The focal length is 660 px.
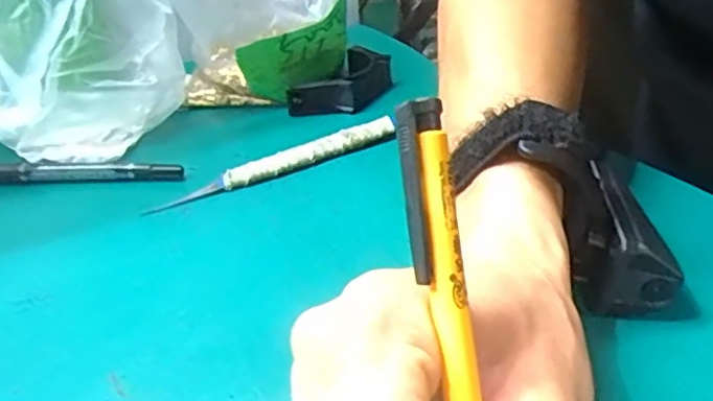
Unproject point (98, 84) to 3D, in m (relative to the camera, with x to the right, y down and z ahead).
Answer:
(-0.149, -0.068, 0.384)

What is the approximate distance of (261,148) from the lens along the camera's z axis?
0.410 m

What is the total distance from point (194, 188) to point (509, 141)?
0.618 feet

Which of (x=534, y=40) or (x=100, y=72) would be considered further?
(x=100, y=72)

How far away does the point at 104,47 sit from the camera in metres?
0.393

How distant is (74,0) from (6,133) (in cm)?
8.3

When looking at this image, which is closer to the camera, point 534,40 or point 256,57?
point 534,40

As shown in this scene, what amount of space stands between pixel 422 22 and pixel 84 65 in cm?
161.5

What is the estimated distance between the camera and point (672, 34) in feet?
1.498

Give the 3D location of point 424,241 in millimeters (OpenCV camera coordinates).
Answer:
(16, 9, 152)

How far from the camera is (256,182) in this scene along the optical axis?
363 millimetres

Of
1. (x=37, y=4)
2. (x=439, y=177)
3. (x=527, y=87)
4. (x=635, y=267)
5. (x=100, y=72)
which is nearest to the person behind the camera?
(x=439, y=177)

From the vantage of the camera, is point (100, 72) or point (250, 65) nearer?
point (100, 72)

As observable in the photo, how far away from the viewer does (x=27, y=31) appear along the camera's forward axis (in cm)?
34.5

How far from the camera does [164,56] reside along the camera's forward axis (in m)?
0.409

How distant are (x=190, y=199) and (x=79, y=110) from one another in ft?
0.342

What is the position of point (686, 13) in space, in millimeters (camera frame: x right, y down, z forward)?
(223, -127, 448)

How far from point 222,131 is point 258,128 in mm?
23

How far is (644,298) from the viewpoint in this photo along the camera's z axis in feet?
0.806

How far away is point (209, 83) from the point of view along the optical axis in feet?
1.500

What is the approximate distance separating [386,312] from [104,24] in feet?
1.030

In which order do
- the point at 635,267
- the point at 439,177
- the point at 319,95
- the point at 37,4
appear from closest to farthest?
the point at 439,177 < the point at 635,267 < the point at 37,4 < the point at 319,95

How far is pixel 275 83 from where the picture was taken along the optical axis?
449mm
